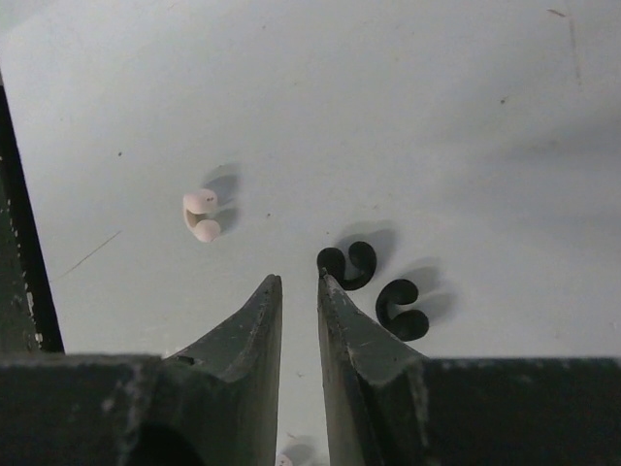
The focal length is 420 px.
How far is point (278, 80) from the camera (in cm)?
20.0
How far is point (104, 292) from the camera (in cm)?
25.9
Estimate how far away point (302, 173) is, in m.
0.201
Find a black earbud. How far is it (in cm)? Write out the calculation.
Location: (408, 325)
Edge pixels: (390, 282), (410, 340)
Apparent span = sqrt((410 - 390)^2 + (340 - 282)^2) = 61 px
Actual span: about 2.6 cm
Distance = focal length * actual span / apparent span = 420 * 2.6 / 61 = 17.9 cm
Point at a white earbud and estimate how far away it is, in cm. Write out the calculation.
Location: (202, 199)
Edge pixels: (198, 190), (204, 242)
Apparent span = sqrt((204 - 198)^2 + (242 - 190)^2) = 52 px
Actual span: about 2.7 cm
Distance = focal length * actual span / apparent span = 420 * 2.7 / 52 = 21.8 cm
